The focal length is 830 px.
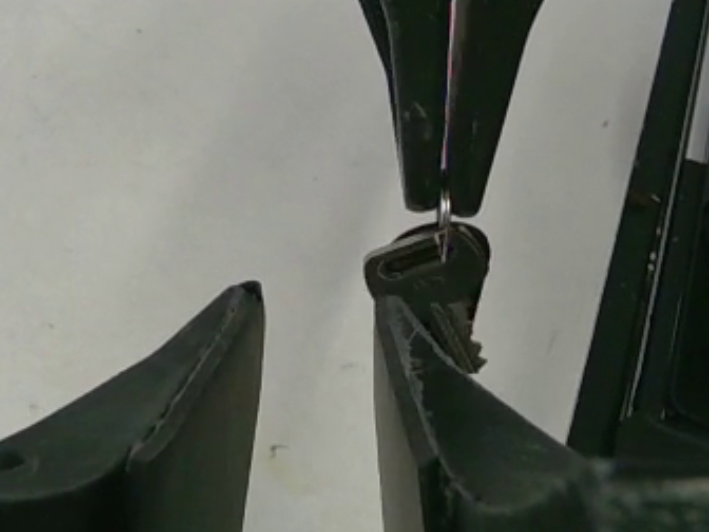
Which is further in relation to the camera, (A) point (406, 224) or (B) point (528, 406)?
(A) point (406, 224)

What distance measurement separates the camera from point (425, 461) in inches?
3.04

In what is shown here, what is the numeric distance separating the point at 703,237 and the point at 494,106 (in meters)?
0.276

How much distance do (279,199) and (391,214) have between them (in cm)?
5.5

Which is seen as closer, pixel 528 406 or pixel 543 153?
pixel 528 406

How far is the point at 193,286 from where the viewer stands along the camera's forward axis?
37.5cm

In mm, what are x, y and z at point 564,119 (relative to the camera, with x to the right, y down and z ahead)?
(111, -78, 436)

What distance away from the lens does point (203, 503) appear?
0.094 m

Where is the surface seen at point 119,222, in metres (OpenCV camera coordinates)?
(-0.112, -0.021, 0.394)

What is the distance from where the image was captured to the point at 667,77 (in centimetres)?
45.6

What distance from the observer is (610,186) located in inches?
16.22

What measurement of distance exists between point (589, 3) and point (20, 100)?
13.07 inches

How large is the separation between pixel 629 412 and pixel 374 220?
0.142m

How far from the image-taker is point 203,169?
0.413m

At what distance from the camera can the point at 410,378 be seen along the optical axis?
0.102 meters

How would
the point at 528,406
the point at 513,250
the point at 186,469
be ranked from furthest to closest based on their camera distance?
the point at 513,250
the point at 528,406
the point at 186,469

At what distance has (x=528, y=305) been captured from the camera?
0.374m

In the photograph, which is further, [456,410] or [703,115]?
[703,115]

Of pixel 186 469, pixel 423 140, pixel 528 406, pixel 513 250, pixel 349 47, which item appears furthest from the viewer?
pixel 349 47

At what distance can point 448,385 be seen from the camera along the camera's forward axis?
0.328 feet

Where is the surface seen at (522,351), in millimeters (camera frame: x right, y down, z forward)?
(72, 36, 361)

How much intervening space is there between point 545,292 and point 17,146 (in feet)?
0.892

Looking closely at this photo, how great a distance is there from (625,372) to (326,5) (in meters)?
0.271
